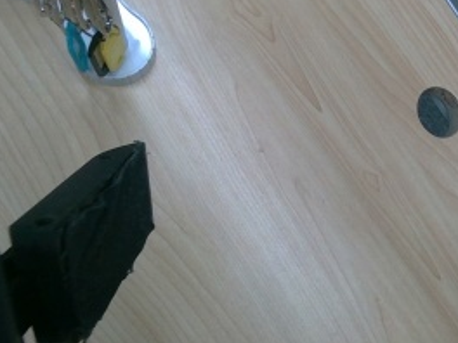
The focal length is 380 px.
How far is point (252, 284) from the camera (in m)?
0.278
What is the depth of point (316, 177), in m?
0.308
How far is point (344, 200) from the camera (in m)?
0.311
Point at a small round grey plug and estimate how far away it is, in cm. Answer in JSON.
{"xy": [439, 111], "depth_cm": 35.7}
